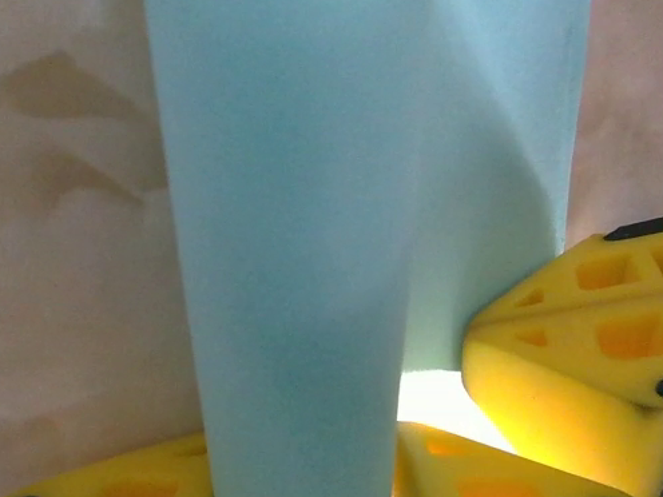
Prompt: Estimate, in the real 3D scene, the distance from the spot at pixel column 517, row 293 to the spot at pixel column 201, row 470. Reply in plain English.
Response: Best guess: 6.8 centimeters.

Prompt: How far is the spot at pixel column 150, row 473 from where the picture was taken? Reply in plain English.
Response: Roughly 7.1 centimeters from the viewpoint.

Prompt: Is it the spot at pixel column 517, row 293 or the spot at pixel column 475, row 464 that's farther from the camera? Reply in plain English.
Response: I'd go with the spot at pixel column 517, row 293.

Prompt: What is the distance between the spot at pixel column 475, row 464 and the spot at pixel column 27, row 219, measured point to point? Reply in plain English.
Response: Estimated: 6.8 centimeters.

Prompt: which one closer to camera, the spot at pixel column 334, row 433 or the spot at pixel column 552, row 405? Reply in plain English.
Response: The spot at pixel column 334, row 433 is nearer.

Prompt: depth of the spot at pixel column 201, row 470
Reply in plain English.
Response: I'd estimate 7.1 centimeters.

Prompt: How far are the spot at pixel column 150, row 473 and the spot at pixel column 552, row 405 from each other? Reply in plain English.
Response: My estimate is 6.3 centimeters.

